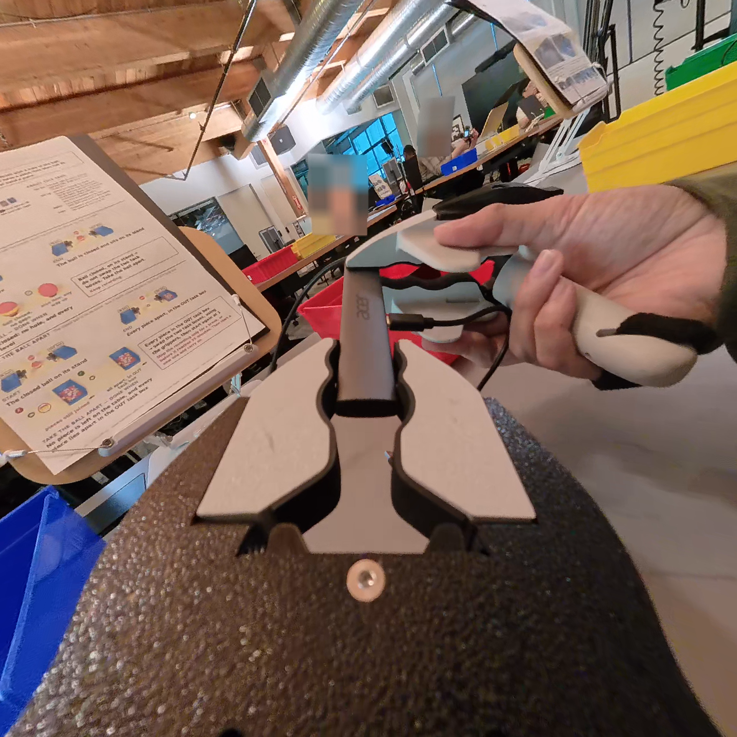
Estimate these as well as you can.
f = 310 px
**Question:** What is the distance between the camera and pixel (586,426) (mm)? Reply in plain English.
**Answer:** Looks like 222mm.

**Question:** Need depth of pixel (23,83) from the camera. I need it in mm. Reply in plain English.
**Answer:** About 2811mm from the camera.

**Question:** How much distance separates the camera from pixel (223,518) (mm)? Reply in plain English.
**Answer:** 62mm, roughly.

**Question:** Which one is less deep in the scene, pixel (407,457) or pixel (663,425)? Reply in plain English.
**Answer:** Going with pixel (407,457).

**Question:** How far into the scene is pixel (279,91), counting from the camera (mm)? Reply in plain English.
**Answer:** Roughly 4374mm.

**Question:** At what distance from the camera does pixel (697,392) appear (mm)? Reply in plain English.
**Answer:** 206mm from the camera.

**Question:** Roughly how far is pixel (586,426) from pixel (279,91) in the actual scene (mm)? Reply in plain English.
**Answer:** Looks like 5914mm.

